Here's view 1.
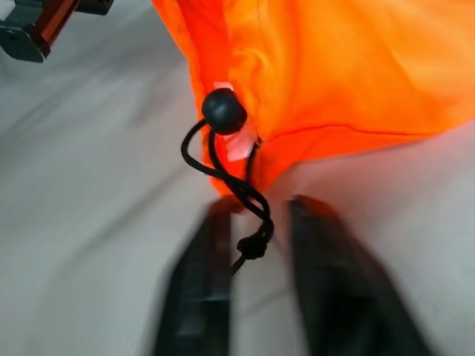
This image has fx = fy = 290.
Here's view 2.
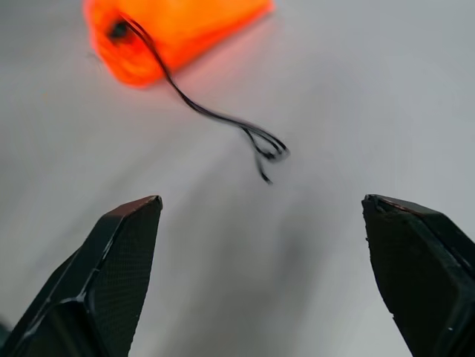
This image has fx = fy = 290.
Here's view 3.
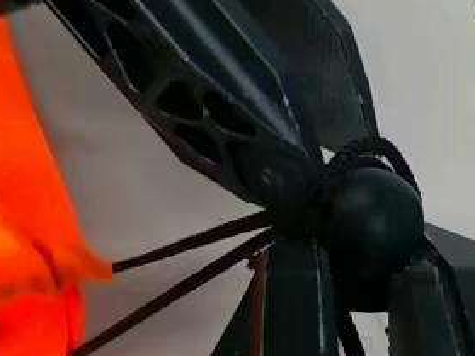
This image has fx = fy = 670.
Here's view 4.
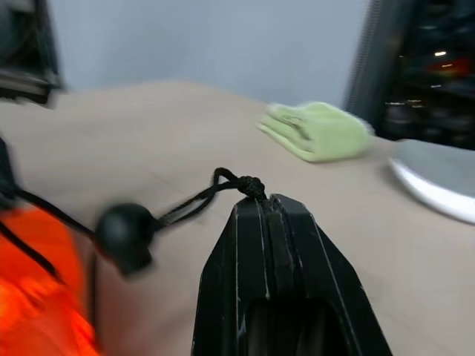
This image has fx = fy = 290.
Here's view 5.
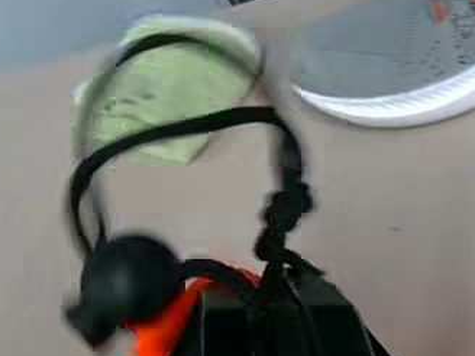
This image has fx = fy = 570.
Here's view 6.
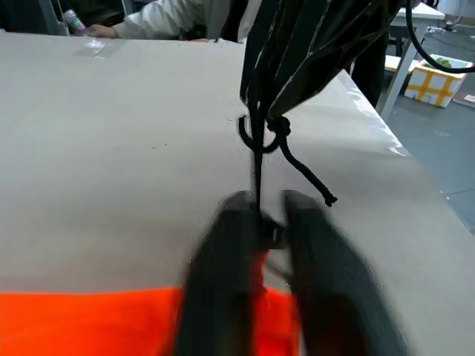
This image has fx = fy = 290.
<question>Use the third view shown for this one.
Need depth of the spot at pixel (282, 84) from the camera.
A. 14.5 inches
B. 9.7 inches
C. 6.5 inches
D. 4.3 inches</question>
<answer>D</answer>
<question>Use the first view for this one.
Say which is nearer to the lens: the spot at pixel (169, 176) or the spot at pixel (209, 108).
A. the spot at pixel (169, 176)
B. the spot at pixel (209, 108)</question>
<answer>B</answer>
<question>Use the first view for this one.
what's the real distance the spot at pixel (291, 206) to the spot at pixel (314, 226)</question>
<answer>0.4 inches</answer>
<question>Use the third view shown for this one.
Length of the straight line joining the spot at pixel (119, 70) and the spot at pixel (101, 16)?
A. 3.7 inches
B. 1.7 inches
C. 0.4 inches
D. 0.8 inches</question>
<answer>C</answer>
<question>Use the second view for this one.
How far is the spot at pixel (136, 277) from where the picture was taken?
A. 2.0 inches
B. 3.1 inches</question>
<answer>B</answer>
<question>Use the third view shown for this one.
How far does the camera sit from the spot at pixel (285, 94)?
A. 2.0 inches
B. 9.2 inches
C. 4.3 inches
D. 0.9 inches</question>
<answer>C</answer>
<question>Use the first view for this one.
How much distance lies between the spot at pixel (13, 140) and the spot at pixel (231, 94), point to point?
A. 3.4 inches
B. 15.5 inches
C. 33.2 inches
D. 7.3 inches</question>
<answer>D</answer>
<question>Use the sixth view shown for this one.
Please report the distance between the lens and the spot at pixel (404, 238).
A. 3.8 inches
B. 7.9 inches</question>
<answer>B</answer>
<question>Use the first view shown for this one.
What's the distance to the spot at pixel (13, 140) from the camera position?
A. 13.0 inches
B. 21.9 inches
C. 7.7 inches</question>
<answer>C</answer>
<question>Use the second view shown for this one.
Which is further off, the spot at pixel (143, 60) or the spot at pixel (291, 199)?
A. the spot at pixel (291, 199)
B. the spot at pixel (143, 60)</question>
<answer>B</answer>
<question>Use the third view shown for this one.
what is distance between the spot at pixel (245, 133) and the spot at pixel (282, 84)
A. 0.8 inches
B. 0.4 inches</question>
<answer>B</answer>
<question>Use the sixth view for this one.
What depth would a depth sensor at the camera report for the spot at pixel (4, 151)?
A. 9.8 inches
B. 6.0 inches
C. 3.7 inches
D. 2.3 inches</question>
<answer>A</answer>
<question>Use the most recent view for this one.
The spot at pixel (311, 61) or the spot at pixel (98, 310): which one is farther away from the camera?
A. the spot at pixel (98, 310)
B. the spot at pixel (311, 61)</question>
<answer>A</answer>
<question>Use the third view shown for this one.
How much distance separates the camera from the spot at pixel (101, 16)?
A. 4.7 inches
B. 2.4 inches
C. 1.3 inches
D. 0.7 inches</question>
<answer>A</answer>
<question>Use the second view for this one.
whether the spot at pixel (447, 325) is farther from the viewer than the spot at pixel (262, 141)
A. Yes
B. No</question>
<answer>B</answer>
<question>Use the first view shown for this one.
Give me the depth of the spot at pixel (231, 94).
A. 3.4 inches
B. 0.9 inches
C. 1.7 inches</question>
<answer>A</answer>
